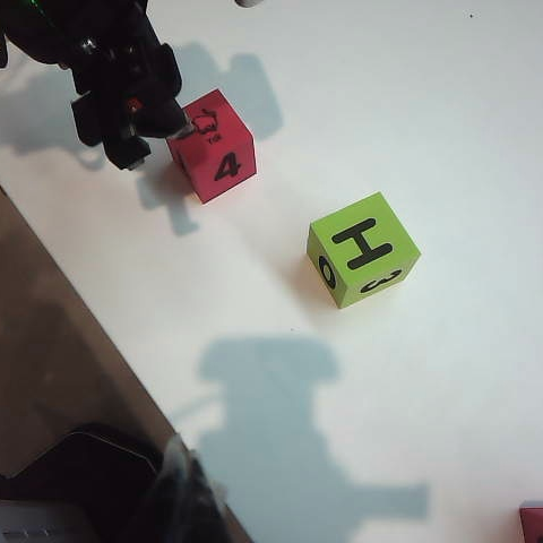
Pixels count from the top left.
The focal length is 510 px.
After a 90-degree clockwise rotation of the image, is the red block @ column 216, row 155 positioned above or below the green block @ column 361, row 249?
above
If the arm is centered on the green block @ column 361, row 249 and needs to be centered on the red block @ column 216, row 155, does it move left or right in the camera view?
left
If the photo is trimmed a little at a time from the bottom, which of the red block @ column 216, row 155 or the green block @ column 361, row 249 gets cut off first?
the green block
